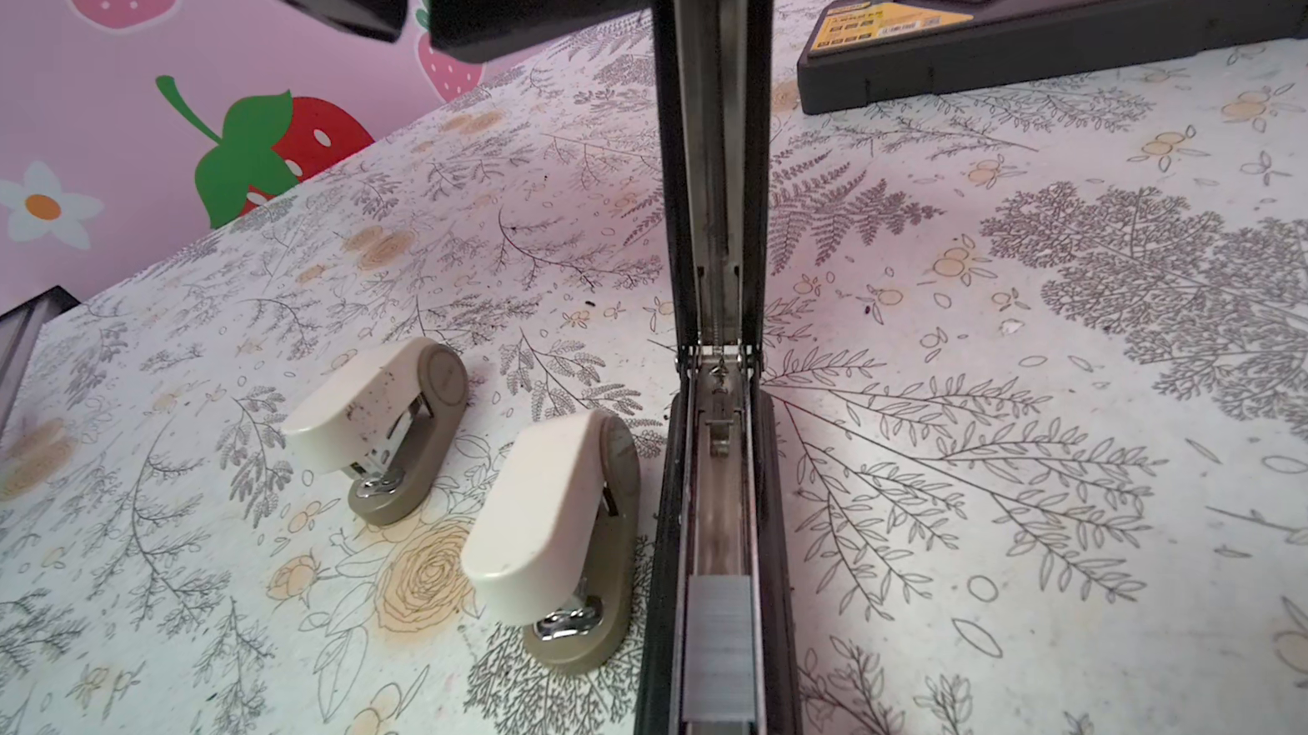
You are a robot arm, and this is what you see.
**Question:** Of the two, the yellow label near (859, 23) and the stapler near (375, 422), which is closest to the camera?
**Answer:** The stapler.

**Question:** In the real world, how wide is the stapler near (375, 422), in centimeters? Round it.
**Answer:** Around 6 cm.

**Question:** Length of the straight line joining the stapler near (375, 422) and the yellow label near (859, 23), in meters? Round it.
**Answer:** Around 0.31 m.

